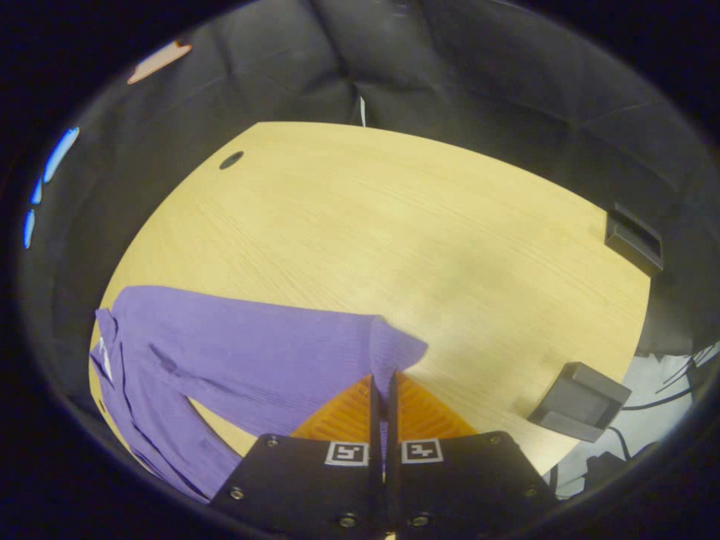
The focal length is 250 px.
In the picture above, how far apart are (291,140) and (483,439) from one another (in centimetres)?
43.5

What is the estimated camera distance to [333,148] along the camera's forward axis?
0.915ft

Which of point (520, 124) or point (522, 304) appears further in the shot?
point (520, 124)

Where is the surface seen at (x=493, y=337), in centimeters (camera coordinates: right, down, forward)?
(8.8, 5.1, 13.8)

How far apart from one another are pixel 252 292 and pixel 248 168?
245 millimetres

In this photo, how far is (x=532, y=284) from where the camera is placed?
143 mm

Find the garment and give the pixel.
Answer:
(148,390)

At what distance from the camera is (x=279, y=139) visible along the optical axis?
34.2 cm

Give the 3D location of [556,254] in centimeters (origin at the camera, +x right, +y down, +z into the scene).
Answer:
(15.6, -1.6, 14.6)

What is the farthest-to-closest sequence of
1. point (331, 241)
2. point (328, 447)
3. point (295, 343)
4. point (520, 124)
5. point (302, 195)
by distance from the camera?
point (520, 124), point (302, 195), point (331, 241), point (295, 343), point (328, 447)

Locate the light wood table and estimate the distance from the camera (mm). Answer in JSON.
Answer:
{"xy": [427, 224], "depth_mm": 189}

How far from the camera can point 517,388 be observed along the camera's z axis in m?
0.116

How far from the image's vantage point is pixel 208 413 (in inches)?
6.29

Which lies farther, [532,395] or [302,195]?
[302,195]

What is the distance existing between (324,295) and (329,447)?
0.432 feet

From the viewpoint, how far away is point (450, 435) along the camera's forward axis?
0.232 ft

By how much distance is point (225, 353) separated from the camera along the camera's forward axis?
175 millimetres

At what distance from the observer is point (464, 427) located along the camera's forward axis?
74 millimetres

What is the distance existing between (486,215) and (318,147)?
9.55 inches
